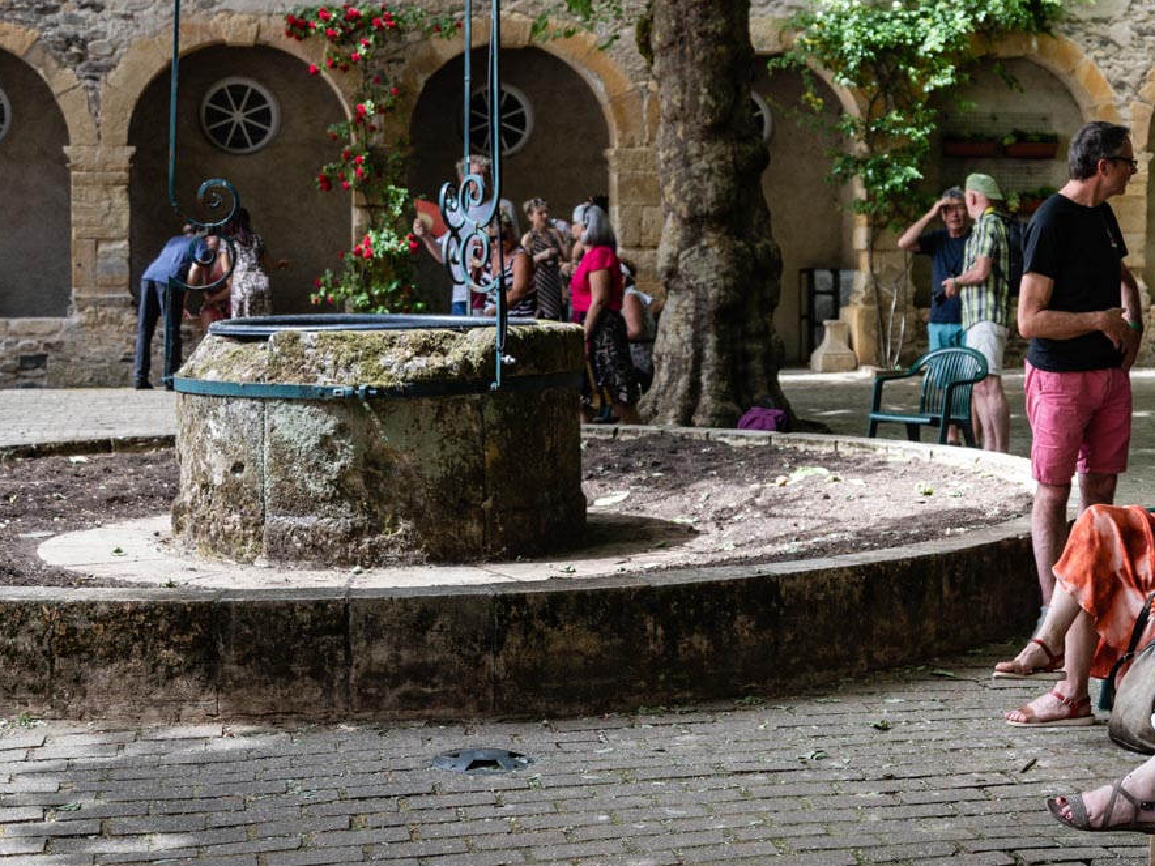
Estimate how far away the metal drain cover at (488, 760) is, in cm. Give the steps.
Edges: (432, 761), (532, 761)
Real size: about 24.8 cm
Size in the image = 532 - 432 = 100 px
Focal length: about 1870 px
Depth = focal length * real size / size in the image = 1870 * 24.8 / 100 = 463.8 cm
